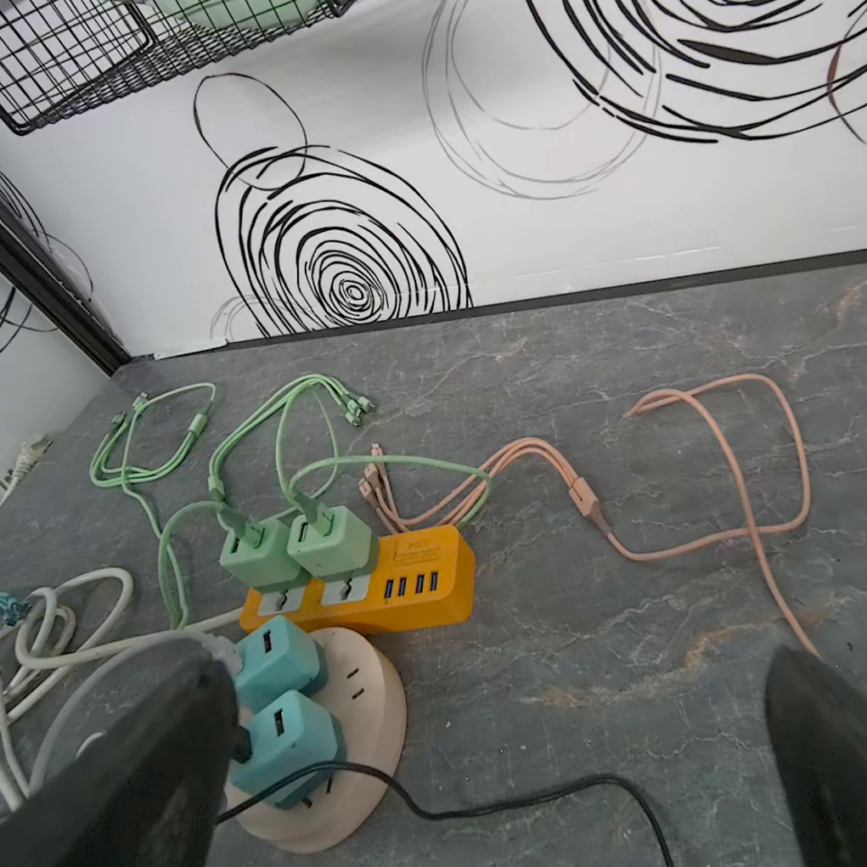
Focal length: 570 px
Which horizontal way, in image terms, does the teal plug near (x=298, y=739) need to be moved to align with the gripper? Right.
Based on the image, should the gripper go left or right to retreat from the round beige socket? Right.
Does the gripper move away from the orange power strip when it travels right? Yes.
